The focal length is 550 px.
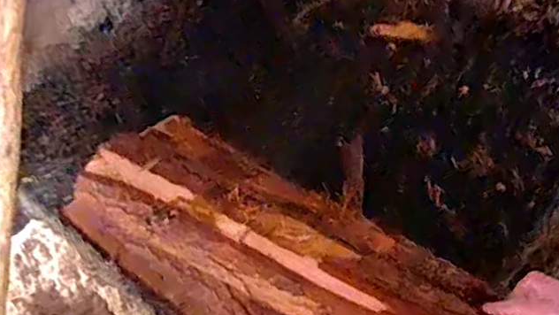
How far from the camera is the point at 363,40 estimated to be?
64.6cm

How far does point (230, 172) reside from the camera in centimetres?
54.3

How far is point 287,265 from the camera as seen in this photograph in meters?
0.47

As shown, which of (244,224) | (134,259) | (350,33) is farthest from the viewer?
(350,33)

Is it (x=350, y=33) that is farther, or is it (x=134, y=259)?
(x=350, y=33)

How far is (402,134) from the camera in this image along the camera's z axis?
0.58 meters

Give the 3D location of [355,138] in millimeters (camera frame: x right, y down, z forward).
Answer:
(84, -20, 594)

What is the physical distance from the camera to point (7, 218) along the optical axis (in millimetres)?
657

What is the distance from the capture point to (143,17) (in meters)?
0.74

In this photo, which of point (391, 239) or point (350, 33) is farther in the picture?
point (350, 33)

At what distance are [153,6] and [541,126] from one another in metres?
0.48

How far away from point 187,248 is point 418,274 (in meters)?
0.20

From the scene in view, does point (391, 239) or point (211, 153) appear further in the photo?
point (211, 153)

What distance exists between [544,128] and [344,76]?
0.743ft

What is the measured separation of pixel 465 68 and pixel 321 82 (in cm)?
16.3

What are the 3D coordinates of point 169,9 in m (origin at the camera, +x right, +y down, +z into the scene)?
(-0.125, -0.178, 0.746)

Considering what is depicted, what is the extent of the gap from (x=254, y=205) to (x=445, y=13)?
0.33 metres

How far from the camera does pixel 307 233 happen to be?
1.590ft

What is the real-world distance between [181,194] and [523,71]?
0.38m

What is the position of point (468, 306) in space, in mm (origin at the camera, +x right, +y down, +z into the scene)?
(156, 123, 430)

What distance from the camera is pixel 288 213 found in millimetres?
506

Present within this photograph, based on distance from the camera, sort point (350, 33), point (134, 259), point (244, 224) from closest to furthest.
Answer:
point (244, 224)
point (134, 259)
point (350, 33)

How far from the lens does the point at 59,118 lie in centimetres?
69.3
